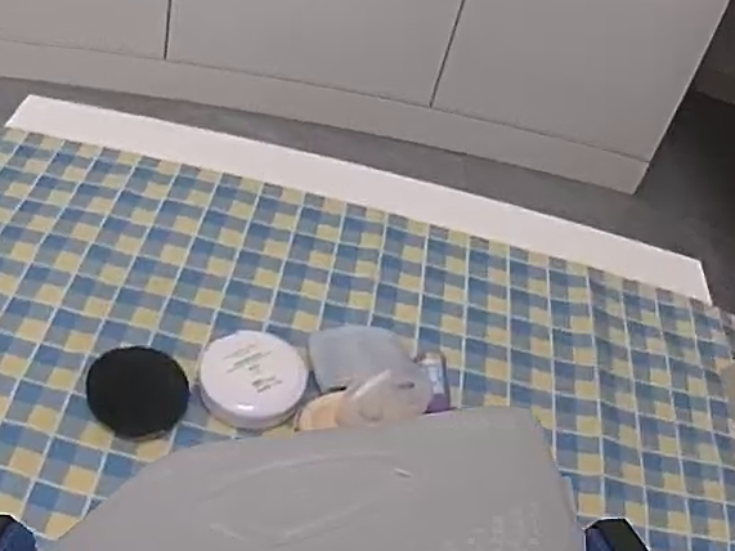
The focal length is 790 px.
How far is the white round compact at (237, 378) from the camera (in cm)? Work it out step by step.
Physical span: about 5.8 cm
Endpoints: (197, 372), (307, 390)
Apparent span = sqrt((307 - 197)^2 + (390 - 372)^2) = 111 px
Distance = focal length * physical span / apparent span = 790 * 5.8 / 111 = 41.3 cm
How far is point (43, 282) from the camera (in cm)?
44.7
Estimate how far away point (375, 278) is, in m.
0.495
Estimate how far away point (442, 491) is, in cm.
11.3
